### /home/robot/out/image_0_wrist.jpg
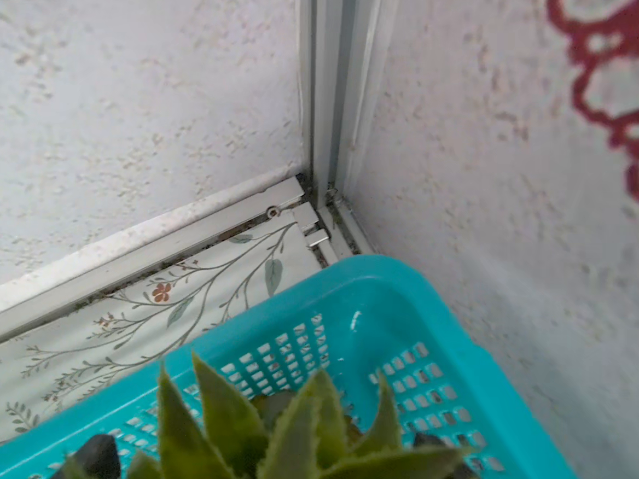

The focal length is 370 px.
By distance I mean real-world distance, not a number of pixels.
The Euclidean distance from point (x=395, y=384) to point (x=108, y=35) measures 9.7 inches.
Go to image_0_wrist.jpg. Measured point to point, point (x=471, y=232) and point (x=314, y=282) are 3.9 inches apart.
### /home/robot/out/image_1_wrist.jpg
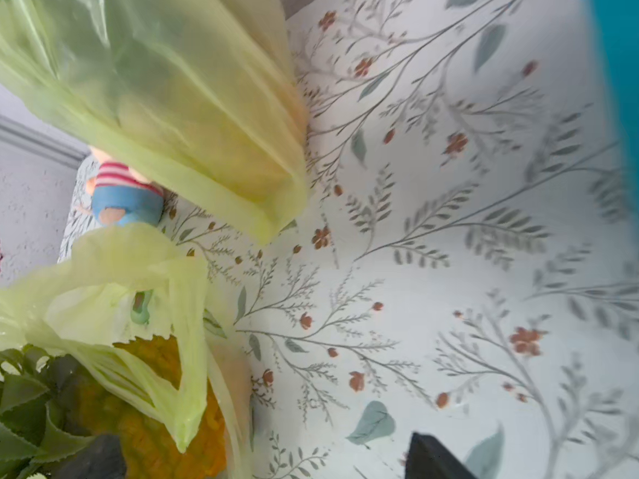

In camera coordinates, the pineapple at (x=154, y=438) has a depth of 8.0 inches.
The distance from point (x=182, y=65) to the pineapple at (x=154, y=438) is 8.0 inches.
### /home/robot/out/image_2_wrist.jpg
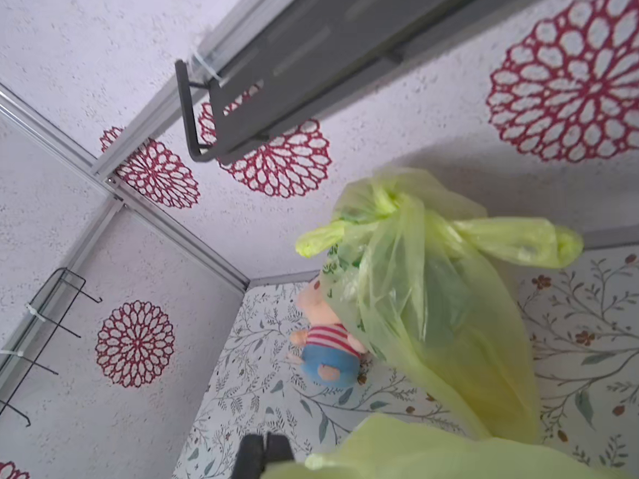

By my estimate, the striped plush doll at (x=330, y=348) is 20.9 inches from the camera.
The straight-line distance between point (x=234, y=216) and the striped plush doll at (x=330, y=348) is 13.0 inches.
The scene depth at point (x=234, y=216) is 28.6 inches.
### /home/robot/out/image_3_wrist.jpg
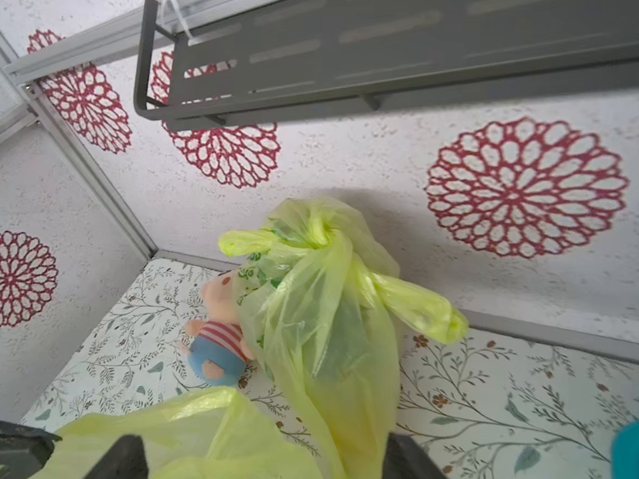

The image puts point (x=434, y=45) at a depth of 10.3 inches.
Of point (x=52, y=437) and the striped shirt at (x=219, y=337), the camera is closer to point (x=52, y=437).
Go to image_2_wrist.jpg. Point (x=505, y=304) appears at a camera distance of 13.1 inches.
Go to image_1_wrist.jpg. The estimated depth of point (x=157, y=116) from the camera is 8.1 inches.
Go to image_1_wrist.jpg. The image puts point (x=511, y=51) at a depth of 9.6 inches.
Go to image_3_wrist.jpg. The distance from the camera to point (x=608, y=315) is 18.7 inches.
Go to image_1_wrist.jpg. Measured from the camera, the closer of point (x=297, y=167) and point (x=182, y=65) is point (x=182, y=65).
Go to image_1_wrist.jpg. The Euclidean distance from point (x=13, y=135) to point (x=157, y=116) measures 26.6 inches.
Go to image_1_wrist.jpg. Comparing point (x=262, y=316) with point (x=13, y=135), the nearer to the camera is point (x=262, y=316).
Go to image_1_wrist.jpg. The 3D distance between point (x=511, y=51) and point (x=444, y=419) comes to 8.1 inches.
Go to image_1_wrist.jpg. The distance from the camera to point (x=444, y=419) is 8.3 inches.
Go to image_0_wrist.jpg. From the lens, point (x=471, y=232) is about 9.0 inches away.
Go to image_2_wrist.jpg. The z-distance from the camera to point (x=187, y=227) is 32.5 inches.
